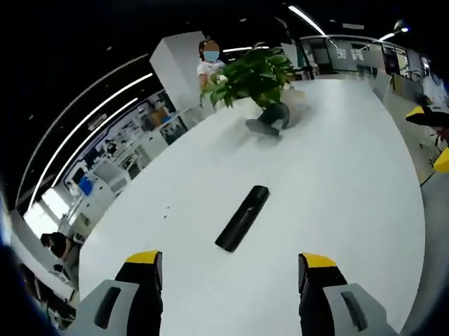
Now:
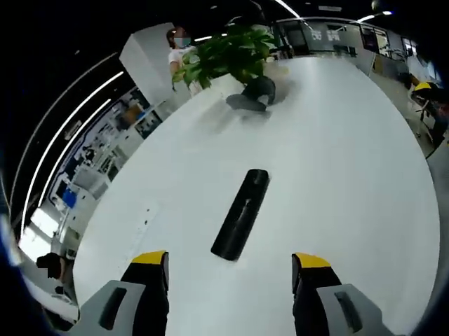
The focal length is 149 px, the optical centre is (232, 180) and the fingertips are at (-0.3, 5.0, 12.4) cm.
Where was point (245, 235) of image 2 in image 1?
[243, 234]
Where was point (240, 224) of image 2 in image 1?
[241, 225]
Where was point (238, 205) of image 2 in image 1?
[241, 211]
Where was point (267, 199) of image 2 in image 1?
[264, 210]
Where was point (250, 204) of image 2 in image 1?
[251, 211]
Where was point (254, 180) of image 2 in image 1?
[257, 194]
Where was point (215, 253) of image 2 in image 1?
[218, 244]
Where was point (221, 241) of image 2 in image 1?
[224, 235]
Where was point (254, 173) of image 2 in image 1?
[257, 189]
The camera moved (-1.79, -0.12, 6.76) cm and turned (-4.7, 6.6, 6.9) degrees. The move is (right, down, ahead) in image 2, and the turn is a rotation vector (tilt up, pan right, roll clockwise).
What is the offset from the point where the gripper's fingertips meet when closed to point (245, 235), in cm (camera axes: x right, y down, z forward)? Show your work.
Match in image 1: (243, 234)
Lens distortion: small
Corrected for the turn = (243, 234) rotated by (4.7, -6.6, -6.9) degrees = (231, 220)
Shift in y = 220 - 235 = -15 px
Pixels from centre = 220 - 180 = 40 px
Depth = (focal length * move down - pixels from centre * move ahead) / shift = (149 * (-0.12) - 40 * 6.76) / (-15) = (-17.88 - 270.4) / (-15) = -288.28 / (-15) = 19.2 cm
Right of the camera: about 1.8 cm
Down from the camera: about 7.5 cm
Offset = (right, down, depth) - fingertips = (1.8, 7.5, 19.2) - (-0.3, 5.0, 12.4) = (2.1, 2.5, 6.8) cm
Between the fingers? no
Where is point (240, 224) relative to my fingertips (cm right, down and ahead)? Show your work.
Match in image 1: (241, 225)
Lens distortion: too large to triangulate
Depth by eye: about 19.9 cm
Right of the camera: about 1.1 cm
Down from the camera: about 6.1 cm
Offset = (right, down, depth) - fingertips = (1.1, 6.1, 19.9) - (-0.3, 5.0, 12.4) = (1.4, 1.1, 7.5) cm
Between the fingers? no
